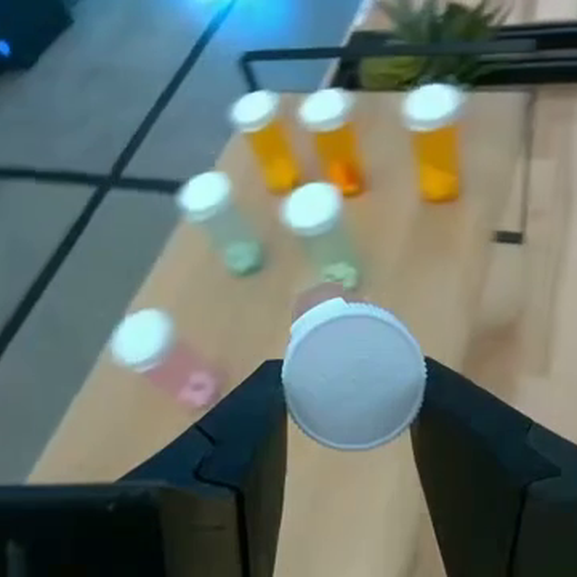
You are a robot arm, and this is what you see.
* **camera proximity the white cap @ <353, 369> vs the pink bottle @ <151, 351>:** the white cap
* **the white cap @ <353, 369> real width:** 2.5 cm
